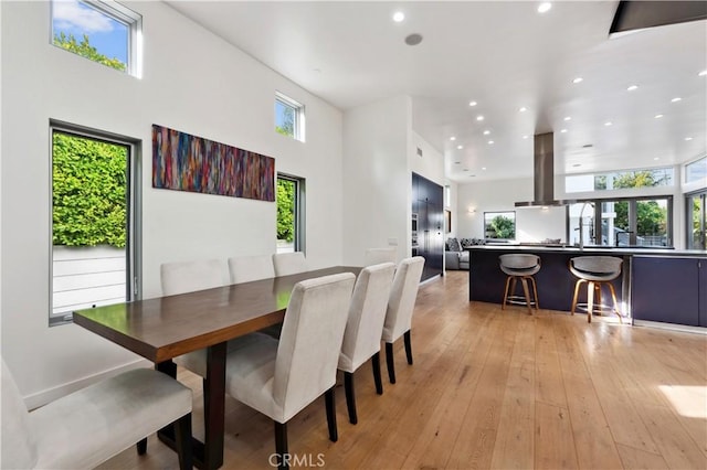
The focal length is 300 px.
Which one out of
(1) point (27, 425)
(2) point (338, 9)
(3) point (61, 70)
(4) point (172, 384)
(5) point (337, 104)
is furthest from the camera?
(5) point (337, 104)

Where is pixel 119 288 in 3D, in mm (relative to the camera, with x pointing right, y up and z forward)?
(-2103, -482, 2674)

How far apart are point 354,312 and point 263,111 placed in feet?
10.4

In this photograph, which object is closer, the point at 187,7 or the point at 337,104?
the point at 187,7

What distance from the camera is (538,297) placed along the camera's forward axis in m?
4.43

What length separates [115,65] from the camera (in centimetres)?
259

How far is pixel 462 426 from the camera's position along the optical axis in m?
1.80

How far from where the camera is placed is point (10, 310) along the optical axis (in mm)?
1998

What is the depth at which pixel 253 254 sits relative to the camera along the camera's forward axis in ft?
12.3

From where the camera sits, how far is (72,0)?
7.72 ft

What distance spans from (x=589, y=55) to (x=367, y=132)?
3056mm

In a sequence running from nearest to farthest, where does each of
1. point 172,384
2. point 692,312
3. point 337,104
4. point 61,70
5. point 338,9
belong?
point 172,384 → point 61,70 → point 338,9 → point 692,312 → point 337,104

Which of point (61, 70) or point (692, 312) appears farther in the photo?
point (692, 312)

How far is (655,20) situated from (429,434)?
3.94 m

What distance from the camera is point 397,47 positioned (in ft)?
11.4

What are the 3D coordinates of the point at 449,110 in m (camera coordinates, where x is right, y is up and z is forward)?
(1.68, 2.18, 5.21)

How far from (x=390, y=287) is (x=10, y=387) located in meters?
1.75

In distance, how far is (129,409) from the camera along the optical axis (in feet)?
3.88

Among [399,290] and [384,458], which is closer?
[384,458]

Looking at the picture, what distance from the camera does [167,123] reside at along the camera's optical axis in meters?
2.88

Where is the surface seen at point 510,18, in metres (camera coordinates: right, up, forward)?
(1.56, 2.15, 2.95)

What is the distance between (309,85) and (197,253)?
9.65 ft

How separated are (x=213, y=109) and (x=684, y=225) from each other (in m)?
12.6
